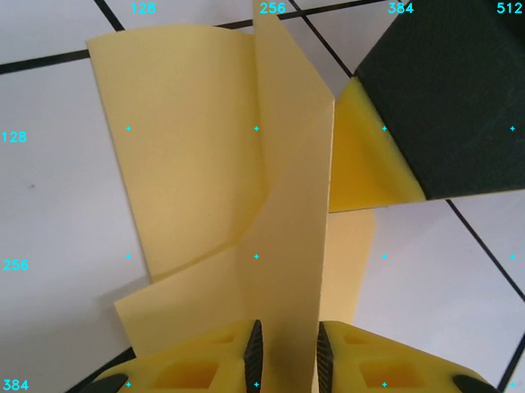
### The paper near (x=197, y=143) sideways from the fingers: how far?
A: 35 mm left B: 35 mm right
A: 35 mm left

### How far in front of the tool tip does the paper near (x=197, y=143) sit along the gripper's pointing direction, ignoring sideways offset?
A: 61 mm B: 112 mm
A: 61 mm

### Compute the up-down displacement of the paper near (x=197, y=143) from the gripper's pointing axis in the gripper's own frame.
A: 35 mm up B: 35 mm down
A: 35 mm up

